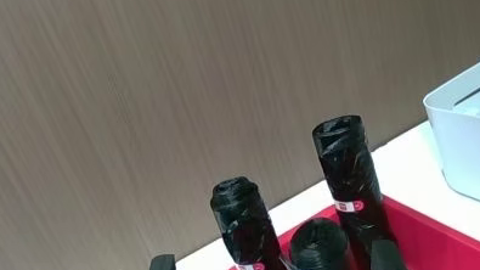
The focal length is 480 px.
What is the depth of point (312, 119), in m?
0.656
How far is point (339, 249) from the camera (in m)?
0.291
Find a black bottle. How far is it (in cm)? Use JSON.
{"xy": [237, 204], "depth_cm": 38.9}
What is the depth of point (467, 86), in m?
0.578
